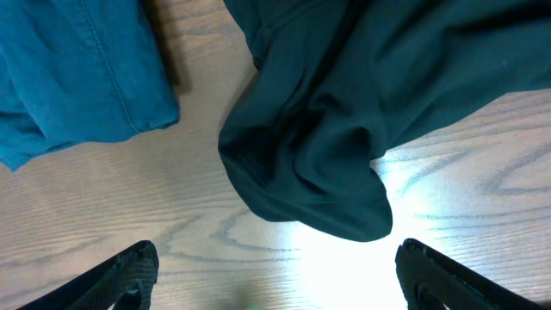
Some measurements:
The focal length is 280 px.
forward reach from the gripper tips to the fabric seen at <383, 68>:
0.180 m
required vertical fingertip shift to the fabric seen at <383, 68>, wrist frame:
0.033 m up
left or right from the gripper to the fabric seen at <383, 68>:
right
